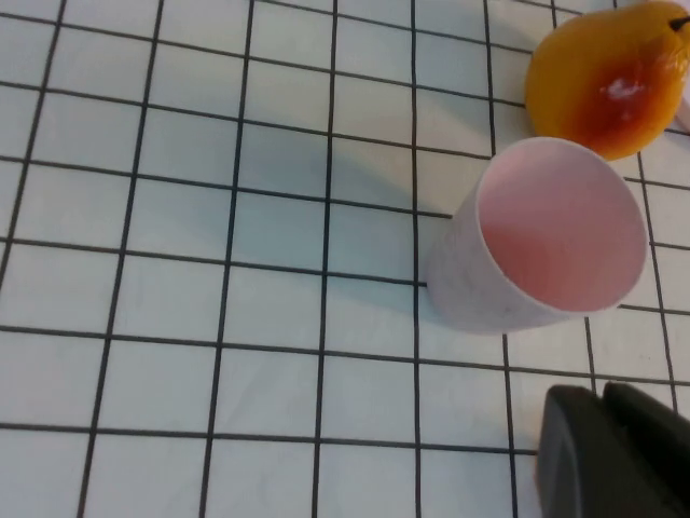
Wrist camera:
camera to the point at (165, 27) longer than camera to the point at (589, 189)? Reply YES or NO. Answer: YES.
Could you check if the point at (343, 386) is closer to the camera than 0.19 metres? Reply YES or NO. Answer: NO.
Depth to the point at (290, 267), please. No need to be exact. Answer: 0.34 metres.
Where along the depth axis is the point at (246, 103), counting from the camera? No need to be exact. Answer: 0.37 metres.
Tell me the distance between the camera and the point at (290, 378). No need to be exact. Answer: 0.32 metres.
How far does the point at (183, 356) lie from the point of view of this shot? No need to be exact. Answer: 0.31 metres.
